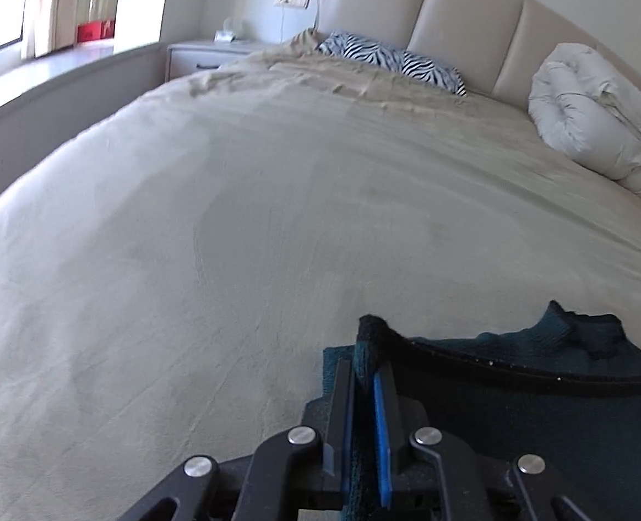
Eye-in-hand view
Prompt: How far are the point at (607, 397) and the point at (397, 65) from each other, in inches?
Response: About 53.0 in

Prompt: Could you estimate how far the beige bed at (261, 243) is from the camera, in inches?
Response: About 9.6 in

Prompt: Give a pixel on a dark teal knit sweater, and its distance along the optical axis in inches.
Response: (608, 446), 5.6 in

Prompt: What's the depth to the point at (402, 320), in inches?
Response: About 8.5 in

